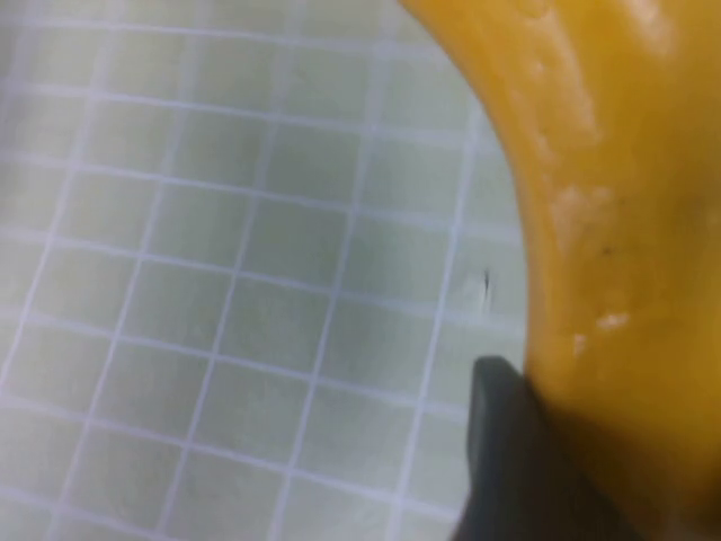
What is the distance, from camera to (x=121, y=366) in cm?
30.3

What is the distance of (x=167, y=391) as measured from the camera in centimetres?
29.7

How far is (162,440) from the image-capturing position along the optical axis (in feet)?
0.957

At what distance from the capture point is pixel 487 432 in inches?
3.55

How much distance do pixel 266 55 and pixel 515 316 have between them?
0.573 feet

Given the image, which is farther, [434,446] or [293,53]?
[293,53]

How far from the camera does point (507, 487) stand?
0.075 meters

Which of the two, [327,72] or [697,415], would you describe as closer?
[697,415]

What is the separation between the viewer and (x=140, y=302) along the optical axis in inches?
12.20

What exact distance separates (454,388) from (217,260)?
12.1 cm

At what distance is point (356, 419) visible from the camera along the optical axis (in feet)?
0.936

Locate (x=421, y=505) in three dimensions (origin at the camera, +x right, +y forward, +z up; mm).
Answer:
(29, 274, -92)

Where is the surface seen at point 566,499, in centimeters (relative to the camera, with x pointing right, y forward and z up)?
(2.3, 7.2, -2.3)

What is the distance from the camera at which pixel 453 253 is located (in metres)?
0.297

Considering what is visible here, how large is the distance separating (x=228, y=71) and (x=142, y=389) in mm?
159

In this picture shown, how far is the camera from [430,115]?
31.4 centimetres

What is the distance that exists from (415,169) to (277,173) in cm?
6.4

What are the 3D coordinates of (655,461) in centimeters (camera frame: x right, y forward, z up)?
(4.2, 9.4, -2.5)

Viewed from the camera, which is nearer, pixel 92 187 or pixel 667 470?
pixel 667 470

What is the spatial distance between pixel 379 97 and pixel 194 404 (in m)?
0.164

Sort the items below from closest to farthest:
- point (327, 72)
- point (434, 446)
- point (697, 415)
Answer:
point (697, 415)
point (434, 446)
point (327, 72)

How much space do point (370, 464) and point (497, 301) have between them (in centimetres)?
8.7

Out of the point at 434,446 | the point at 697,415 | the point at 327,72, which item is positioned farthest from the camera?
the point at 327,72
